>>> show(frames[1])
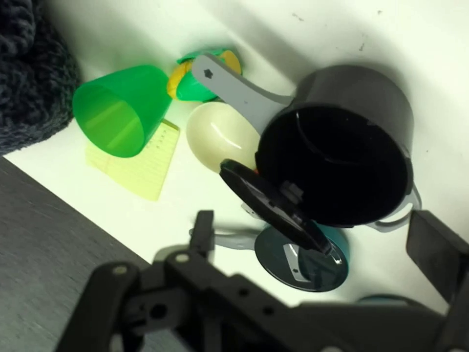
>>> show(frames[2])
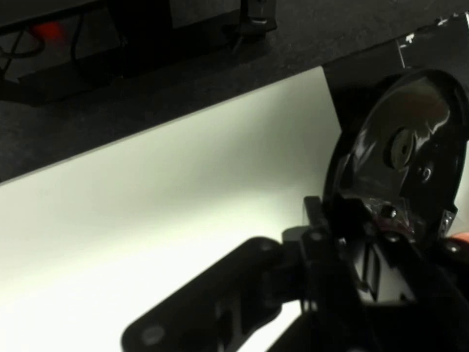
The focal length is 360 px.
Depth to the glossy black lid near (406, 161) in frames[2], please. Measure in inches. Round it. ~8 inches
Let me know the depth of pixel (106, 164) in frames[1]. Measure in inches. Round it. ~19 inches
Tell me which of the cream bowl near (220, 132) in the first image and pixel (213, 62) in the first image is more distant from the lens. the cream bowl near (220, 132) in the first image
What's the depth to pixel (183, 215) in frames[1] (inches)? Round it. ~20 inches
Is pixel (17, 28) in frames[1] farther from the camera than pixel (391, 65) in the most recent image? yes
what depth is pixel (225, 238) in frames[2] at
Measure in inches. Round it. ~8 inches
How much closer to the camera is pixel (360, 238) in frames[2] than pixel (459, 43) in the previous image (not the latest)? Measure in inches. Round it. 5 inches
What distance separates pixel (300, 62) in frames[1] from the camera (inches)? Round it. ~12 inches
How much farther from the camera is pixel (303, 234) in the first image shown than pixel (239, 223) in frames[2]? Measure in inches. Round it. 3 inches
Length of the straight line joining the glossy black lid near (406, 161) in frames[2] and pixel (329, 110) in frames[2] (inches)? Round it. ~2 inches
